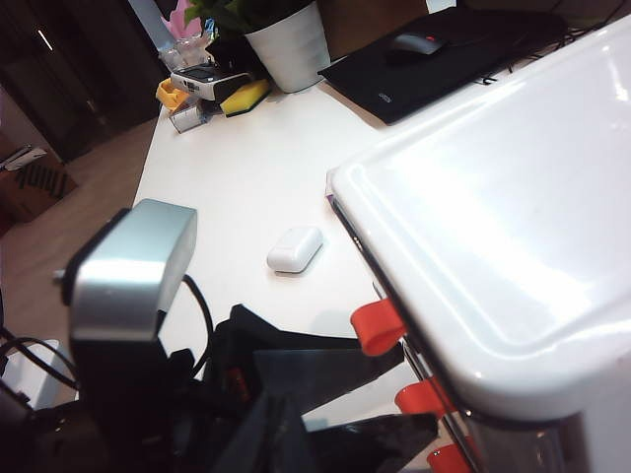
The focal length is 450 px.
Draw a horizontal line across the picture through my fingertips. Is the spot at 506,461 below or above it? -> In the picture, the spot at 506,461 is below the fingertips.
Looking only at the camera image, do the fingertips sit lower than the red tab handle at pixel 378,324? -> Yes.
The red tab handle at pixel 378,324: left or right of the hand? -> Relative to the end effector, the red tab handle at pixel 378,324 falls on the right.
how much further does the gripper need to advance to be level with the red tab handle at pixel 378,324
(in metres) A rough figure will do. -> In the pointing direction, the distance still to close between the jaws and the red tab handle at pixel 378,324 is 0.05 meters.
